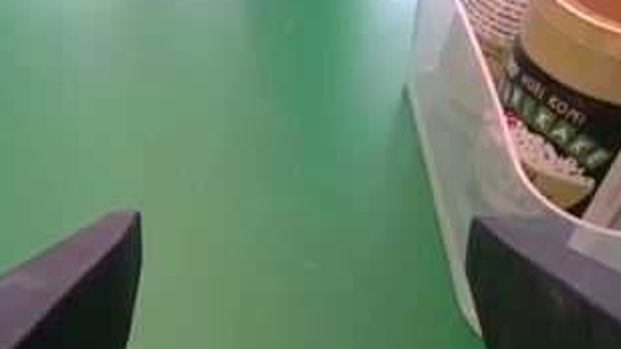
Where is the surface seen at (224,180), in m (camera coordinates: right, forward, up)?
(-0.038, 0.284, -0.002)

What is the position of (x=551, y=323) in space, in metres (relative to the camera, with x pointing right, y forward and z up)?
(0.030, 0.087, -0.019)

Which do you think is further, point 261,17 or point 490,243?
point 261,17

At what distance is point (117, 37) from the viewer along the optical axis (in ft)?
1.14

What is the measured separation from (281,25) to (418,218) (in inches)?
6.01

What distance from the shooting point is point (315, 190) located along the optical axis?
0.29 metres

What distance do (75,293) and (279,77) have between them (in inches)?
10.75

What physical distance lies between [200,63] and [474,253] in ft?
0.84

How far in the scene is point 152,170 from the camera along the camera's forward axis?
0.925 ft

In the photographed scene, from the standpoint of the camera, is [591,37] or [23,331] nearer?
[23,331]

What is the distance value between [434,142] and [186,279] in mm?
125

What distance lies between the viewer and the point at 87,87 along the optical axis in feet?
1.03

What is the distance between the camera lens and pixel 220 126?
0.31 m

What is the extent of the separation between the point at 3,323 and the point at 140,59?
0.945 feet

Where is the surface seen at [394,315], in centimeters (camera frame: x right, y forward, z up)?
(3.0, 24.8, -5.1)

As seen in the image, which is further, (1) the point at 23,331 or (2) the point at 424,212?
(2) the point at 424,212

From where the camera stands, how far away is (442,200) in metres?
0.29

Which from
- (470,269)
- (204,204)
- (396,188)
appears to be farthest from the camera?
(396,188)

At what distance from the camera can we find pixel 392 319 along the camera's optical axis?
0.808ft

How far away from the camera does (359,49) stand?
367 millimetres

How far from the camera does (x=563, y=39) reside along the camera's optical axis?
7.53 inches

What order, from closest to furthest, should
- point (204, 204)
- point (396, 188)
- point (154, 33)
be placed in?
1. point (204, 204)
2. point (396, 188)
3. point (154, 33)

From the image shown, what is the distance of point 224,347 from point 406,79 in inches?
7.23
